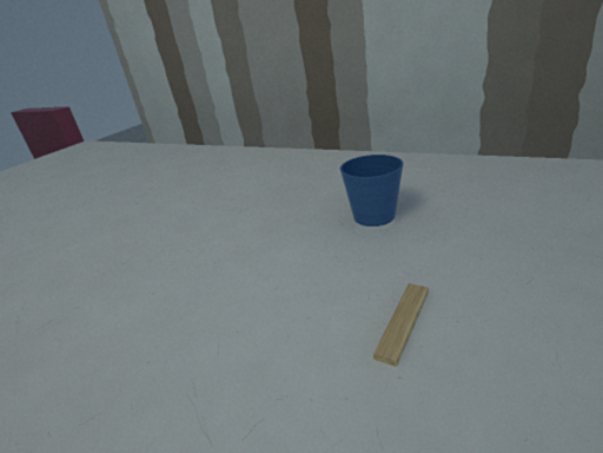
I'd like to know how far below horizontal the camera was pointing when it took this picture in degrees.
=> 29°.
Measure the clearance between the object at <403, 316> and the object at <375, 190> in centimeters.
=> 13.5 cm.
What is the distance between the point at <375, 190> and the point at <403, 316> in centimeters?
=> 18.4 cm.
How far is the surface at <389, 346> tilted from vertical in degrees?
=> 90°.
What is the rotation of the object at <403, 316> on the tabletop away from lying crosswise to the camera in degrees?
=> 60°.
